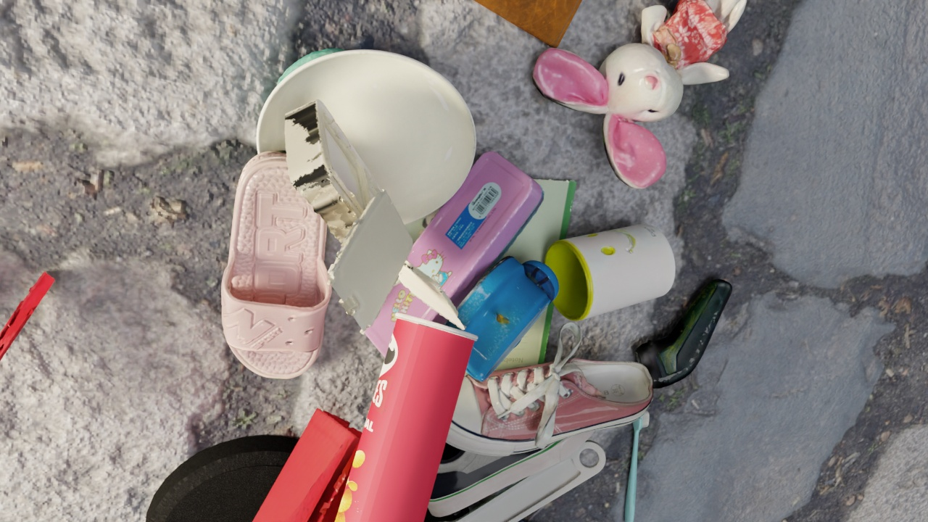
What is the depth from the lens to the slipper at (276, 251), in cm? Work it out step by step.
Edges: (276, 151), (276, 378)
Physical size across the line of sight ≈ 20.0 cm
Apparent size = 378 - 151 = 227 px
Focal length ≈ 670 px
Distance = focal length · physical size / apparent size = 670 · 20.0 / 227 = 59.0 cm
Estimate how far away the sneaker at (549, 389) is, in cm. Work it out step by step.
Edges: (447, 436), (651, 378)
Physical size across the line of sight ≈ 21.7 cm
Apparent size = √((651 - 447)² + (436 - 378)²) = 212 px
Distance = focal length · physical size / apparent size = 670 · 21.7 / 212 = 68.6 cm
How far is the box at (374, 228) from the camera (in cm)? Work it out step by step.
Edges: (318, 100), (449, 322)
Physical size across the line of sight ≈ 19.2 cm
Apparent size = √((449 - 318)² + (322 - 100)²) = 258 px
Distance = focal length · physical size / apparent size = 670 · 19.2 / 258 = 49.9 cm
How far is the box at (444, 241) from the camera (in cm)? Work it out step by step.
Edges: (519, 170), (378, 350)
Physical size across the line of sight ≈ 21.8 cm
Apparent size = √((519 - 378)² + (350 - 170)²) = 229 px
Distance = focal length · physical size / apparent size = 670 · 21.8 / 229 = 63.8 cm
